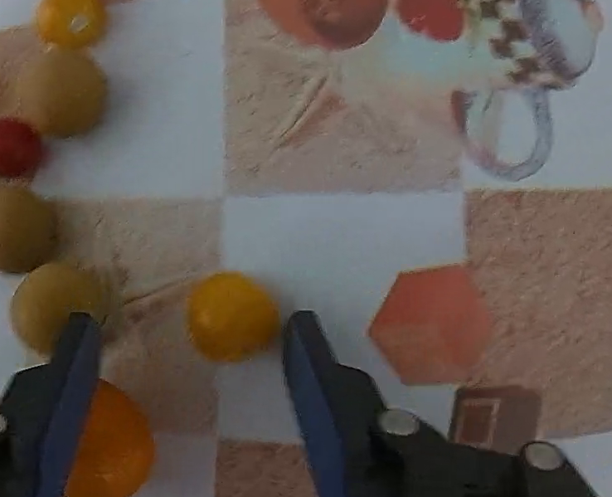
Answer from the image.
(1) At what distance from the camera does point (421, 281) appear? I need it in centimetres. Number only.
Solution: 12.9
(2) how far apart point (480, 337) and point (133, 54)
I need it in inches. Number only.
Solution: 5.1
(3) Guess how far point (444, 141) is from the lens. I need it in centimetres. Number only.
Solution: 13.0
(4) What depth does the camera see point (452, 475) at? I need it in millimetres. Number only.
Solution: 71
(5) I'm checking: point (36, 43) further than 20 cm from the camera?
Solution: No.
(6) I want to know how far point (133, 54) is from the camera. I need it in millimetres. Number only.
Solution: 141
